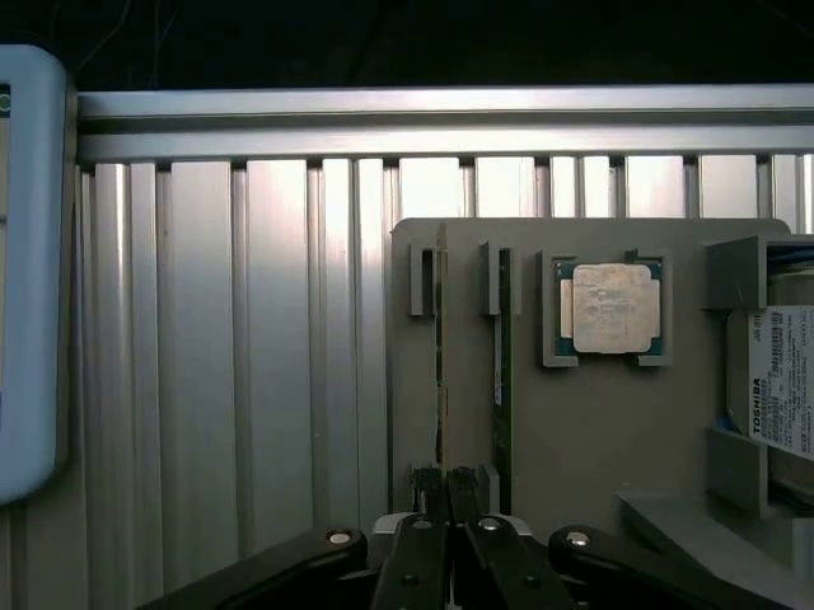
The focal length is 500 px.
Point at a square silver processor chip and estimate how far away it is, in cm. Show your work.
Location: (612, 308)
Edges: (562, 308), (659, 308)
Apparent size = 659 - 562 = 97 px
Physical size ~ 4.8 cm
Distance = focal length * physical size / apparent size = 500 * 4.8 / 97 = 24.7 cm
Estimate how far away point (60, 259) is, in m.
0.234
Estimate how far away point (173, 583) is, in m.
0.260
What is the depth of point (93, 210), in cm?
26.4
